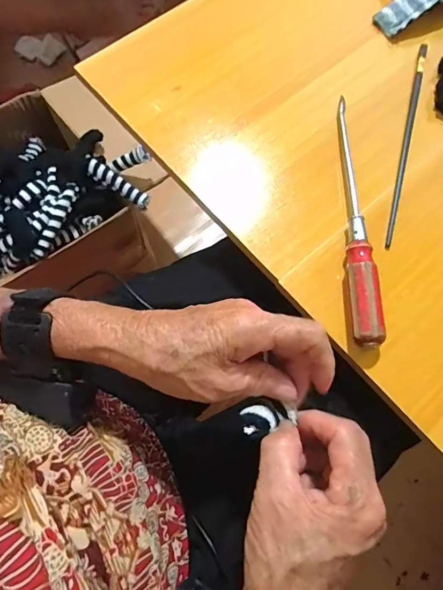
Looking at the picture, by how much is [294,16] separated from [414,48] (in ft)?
0.429

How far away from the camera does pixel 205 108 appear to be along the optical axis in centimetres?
39.3

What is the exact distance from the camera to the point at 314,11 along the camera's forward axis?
43.7cm

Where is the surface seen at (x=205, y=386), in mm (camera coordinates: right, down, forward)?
(-10, 55, 242)

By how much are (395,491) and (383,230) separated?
61.8 cm

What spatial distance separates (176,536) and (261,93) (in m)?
0.400

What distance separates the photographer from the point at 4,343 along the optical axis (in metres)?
0.258

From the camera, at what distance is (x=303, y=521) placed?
0.703 ft

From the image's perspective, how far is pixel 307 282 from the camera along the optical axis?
33.5 cm

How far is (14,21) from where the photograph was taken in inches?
34.68

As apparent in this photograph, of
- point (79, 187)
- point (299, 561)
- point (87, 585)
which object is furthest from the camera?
point (79, 187)

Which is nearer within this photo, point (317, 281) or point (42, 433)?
point (42, 433)

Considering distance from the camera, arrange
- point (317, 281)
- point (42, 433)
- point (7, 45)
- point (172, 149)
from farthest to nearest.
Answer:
point (7, 45)
point (172, 149)
point (317, 281)
point (42, 433)

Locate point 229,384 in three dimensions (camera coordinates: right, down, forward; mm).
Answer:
(5, 55, 248)

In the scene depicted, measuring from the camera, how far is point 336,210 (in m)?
0.357

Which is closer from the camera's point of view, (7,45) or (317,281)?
(317,281)

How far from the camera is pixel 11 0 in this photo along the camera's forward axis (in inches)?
33.19

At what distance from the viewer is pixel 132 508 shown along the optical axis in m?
0.271

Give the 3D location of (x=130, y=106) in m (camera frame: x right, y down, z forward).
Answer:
(-0.087, -0.180, 0.383)

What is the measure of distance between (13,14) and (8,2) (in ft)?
0.077

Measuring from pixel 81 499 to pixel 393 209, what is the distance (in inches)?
13.12

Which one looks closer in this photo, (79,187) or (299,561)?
(299,561)

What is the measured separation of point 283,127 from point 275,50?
0.324 feet
